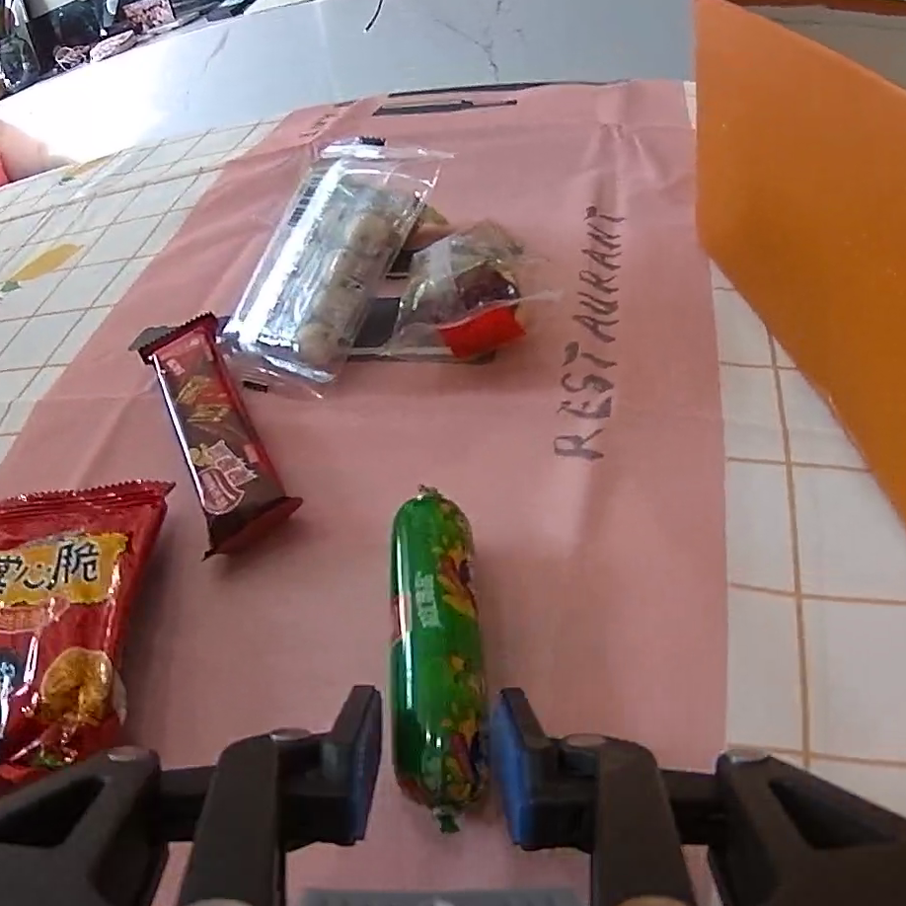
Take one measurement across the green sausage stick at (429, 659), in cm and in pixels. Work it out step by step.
True size ~ 1.9 cm
Edge pixels: (390, 659), (484, 659)
Apparent size = 484 - 390 = 94 px
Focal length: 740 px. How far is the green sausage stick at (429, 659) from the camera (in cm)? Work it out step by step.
Depth = focal length * true size / apparent size = 740 * 1.9 / 94 = 15.0 cm
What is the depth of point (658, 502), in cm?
21.1
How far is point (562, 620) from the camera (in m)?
0.19
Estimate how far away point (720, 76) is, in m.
0.22
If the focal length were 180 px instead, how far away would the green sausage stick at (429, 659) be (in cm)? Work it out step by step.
Depth = focal length * true size / apparent size = 180 * 1.9 / 94 = 3.6 cm
